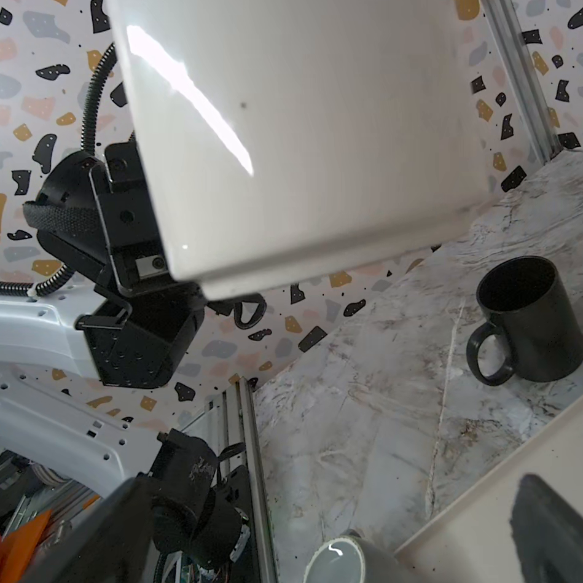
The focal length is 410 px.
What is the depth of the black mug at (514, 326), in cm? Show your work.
Physical size ≈ 10.3 cm
Endpoints: (467, 345), (570, 305)
Size in the image = √((570 - 467)² + (345 - 305)²) = 110 px
Depth = focal length · physical size / size in the image = 410 · 10.3 / 110 = 38.4 cm
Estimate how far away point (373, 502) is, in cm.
43.4
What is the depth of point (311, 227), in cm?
7.3
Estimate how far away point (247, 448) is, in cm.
61.3
